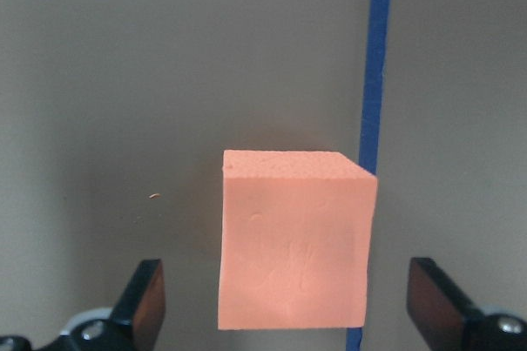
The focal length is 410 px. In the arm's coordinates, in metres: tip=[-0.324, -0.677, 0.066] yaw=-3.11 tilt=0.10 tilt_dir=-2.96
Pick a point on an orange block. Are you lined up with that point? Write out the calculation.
Orange block: at (299, 207)
Spot straight below the gripper: (284, 269)
Offset right in the picture ≈ 0.005 m
Offset up in the picture ≈ 0.026 m
Picture right, in the arm's axes = (cos(yaw), sin(yaw)) = (cos(-3.11), sin(-3.11)) = (-1.000, -0.032)
Picture up, in the arm's axes = (-sin(yaw), cos(yaw)) = (0.032, -1.000)
Move = offset right × picture right + offset up × picture up = 0.005 × (-1.000, -0.032) + 0.026 × (0.032, -1.000) = (-0.004, -0.026) m
New position = tip + move = (-0.324, -0.677) + (-0.004, -0.026) = (-0.328, -0.703) m
Distance to move = √((-0.004)² + (-0.026)²) = 0.026 m
Lined up (within 0.02 m)? 0.026 ≥ 0.02, so no
